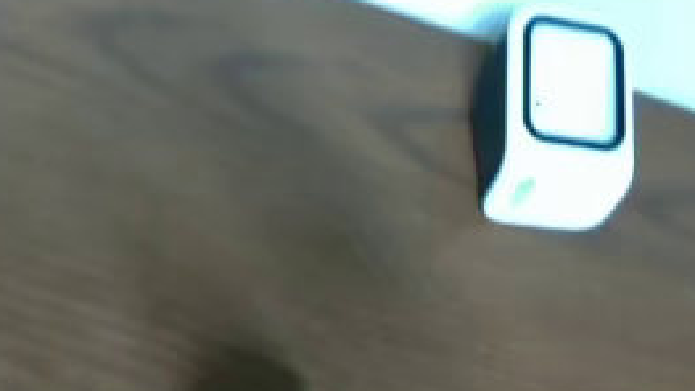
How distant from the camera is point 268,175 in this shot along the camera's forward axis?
524 millimetres

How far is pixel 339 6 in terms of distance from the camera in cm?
61.1

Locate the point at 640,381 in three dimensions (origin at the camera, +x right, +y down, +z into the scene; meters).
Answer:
(0.180, 0.114, 0.527)

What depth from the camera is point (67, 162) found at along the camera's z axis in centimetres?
49.0

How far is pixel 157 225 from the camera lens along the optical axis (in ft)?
1.598

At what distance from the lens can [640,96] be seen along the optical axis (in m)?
0.656

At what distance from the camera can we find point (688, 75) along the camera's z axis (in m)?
0.637

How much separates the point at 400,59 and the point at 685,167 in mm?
228

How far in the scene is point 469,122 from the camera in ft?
1.940

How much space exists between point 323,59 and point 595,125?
0.605 ft

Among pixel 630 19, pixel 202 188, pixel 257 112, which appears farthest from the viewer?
pixel 630 19

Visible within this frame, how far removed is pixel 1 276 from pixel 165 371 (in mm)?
99

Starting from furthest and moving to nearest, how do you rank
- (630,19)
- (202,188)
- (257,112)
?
(630,19) > (257,112) > (202,188)

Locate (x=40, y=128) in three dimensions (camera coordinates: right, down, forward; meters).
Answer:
(-0.177, -0.039, 0.497)

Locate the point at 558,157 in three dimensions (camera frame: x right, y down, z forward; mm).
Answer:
(127, -23, 514)

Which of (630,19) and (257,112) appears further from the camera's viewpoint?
(630,19)

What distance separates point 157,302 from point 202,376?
1.87 inches

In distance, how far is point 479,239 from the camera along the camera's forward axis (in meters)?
0.545

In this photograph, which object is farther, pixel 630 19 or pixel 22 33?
pixel 630 19

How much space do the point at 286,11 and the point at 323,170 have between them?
0.127m

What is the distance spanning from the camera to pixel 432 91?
0.597 m

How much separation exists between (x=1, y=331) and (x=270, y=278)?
14.4cm

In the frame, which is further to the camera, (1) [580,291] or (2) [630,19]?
(2) [630,19]
